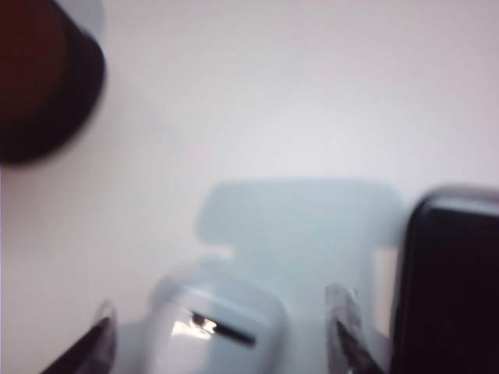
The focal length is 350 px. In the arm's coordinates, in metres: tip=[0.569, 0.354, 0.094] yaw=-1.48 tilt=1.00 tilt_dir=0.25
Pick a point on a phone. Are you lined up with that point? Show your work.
Phone: pixel (451, 288)
Spot straight below the gripper: (249, 329)
Error right in the picture ≈ 0.068 m
Error up in the picture ≈ 0.014 m
Picture right, in the arm's axes = (cos(yaw), sin(yaw)) = (cos(-1.48), sin(-1.48)) = (0.091, -0.996)
Picture up, in the arm's axes = (-sin(yaw), cos(yaw)) = (0.996, 0.091)
Move = error right * picture right + error up * picture up = 0.068 * (0.091, -0.996) + 0.014 * (0.996, 0.091) = (0.020, -0.066) m
Goal = tip + move = (0.569, 0.354) + (0.020, -0.066) = (0.589, 0.288) m
Distance to move = sqrt(0.020^2 + (-0.066)^2) = 0.069 m
Lined up (within 0.02 m)? 0.069 >= 0.02, so no
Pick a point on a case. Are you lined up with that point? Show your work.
Case: pixel (219, 319)
Spot straight below the gripper: (249, 329)
Error right in the picture ≈ -0.011 m
Error up in the picture ≈ 0.003 m
Picture right, in the arm's axes = (cos(yaw), sin(yaw)) = (cos(-1.48), sin(-1.48)) = (0.091, -0.996)
Picture up, in the arm's axes = (-sin(yaw), cos(yaw)) = (0.996, 0.091)
Move = error right * picture right + error up * picture up = -0.011 * (0.091, -0.996) + 0.003 * (0.996, 0.091) = (0.002, 0.011) m
Goal = tip + move = (0.569, 0.354) + (0.002, 0.011) = (0.571, 0.365) m
Distance to move = sqrt(0.002^2 + 0.011^2) = 0.011 m
Lined up (within 0.02 m)? 0.011 < 0.02, so yes
